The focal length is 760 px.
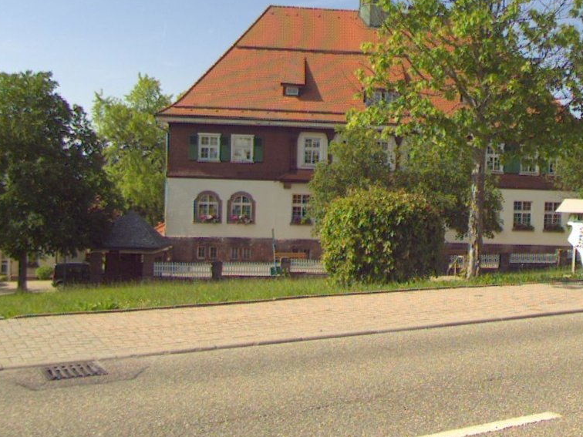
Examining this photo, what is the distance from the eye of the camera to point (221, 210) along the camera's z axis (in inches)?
1920

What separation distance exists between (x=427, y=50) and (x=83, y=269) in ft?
134

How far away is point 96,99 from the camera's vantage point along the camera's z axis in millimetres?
64541

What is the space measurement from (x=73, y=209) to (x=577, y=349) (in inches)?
1405

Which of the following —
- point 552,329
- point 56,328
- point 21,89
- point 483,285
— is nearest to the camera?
point 56,328

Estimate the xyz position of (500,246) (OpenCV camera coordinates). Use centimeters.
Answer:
(1182, 151, 4206)

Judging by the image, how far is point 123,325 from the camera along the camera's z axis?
8578 mm

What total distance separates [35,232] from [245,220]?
14.6 m

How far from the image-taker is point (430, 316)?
30.7ft

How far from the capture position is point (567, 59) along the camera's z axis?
478 inches

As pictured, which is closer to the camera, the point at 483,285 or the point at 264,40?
the point at 483,285

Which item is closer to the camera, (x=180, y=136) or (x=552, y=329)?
(x=552, y=329)

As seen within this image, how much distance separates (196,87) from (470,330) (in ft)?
140

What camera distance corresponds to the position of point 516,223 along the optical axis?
161 ft

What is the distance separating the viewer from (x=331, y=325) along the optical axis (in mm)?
8637

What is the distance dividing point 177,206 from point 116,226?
7964mm

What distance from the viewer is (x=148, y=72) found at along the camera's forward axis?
6799cm

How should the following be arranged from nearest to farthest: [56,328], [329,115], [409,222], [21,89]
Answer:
[56,328]
[409,222]
[21,89]
[329,115]

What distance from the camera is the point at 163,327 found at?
8399mm

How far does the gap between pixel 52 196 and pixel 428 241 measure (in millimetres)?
29956

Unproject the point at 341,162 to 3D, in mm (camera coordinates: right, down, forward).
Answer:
(2713, -2944, 40826)

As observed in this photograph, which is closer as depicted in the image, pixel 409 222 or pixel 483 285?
pixel 483 285

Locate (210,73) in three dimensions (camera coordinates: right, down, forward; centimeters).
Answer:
(-526, -916, 5030)
